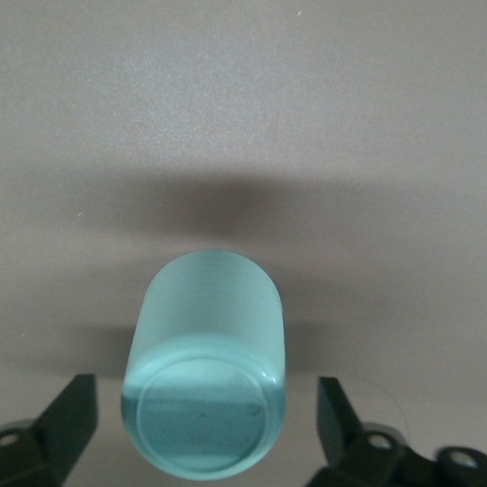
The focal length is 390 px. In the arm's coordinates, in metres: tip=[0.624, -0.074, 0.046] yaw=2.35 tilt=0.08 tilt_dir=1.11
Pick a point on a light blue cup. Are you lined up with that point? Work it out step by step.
Light blue cup: at (204, 400)
Spot straight below the gripper: (211, 387)
Gap right in the picture ≈ -0.001 m
Gap up in the picture ≈ 0.013 m (measured parallel to the ground, though from here the point appears below the landing spot)
Picture right, in the arm's axes = (cos(yaw), sin(yaw)) = (cos(2.35), sin(2.35)) = (-0.703, 0.711)
Picture up, in the arm's axes = (-sin(yaw), cos(yaw)) = (-0.711, -0.703)
Move = gap right × picture right + gap up × picture up = -0.001 × (-0.703, 0.711) + 0.013 × (-0.711, -0.703) = (-0.009, -0.010) m
Target = tip + move = (0.624, -0.074) + (-0.009, -0.010) = (0.615, -0.084) m
Distance to move = √((-0.009)² + (-0.010)²) = 0.013 m
Lined up (within 0.02 m)? 0.013 < 0.02, so yes
